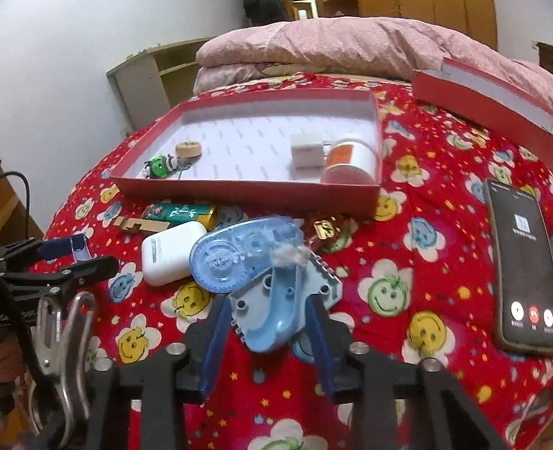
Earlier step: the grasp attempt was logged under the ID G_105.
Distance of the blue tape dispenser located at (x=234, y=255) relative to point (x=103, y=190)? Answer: roughly 25.1 centimeters
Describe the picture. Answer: A black gripper reaches toward small objects on a red cloth with smiley-faced flowers, with an open box behind them and a phone to the right.
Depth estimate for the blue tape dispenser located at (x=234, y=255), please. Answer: roughly 15.8 centimeters
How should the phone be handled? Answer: Gently, by its edges, without pressing the screen.
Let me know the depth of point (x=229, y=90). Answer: roughly 57.4 centimeters
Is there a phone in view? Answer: Yes, on the right.
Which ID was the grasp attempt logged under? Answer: The grasp attempt was logged under G_105.
